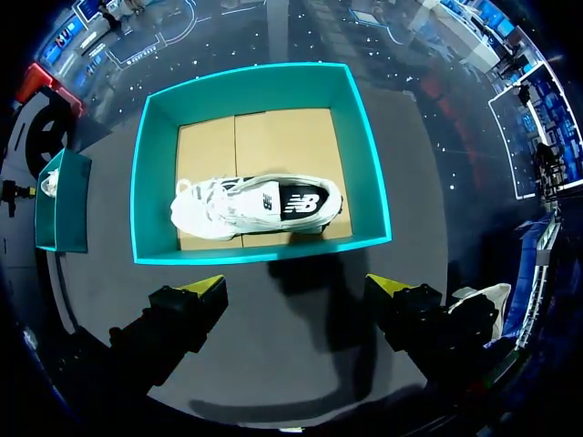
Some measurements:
Q1. I need to know if the white shoe at (260, 206) is closer than 500 millimeters to the camera.
A1. Yes.

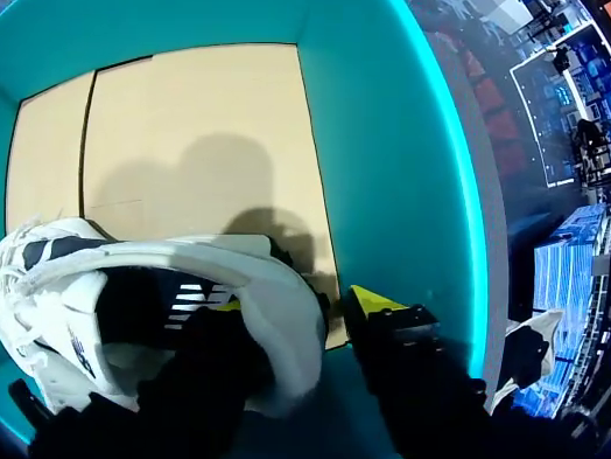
Q2. I need to know if the white shoe at (155, 282) is closer than 200 millimeters to the camera.
A2. Yes.

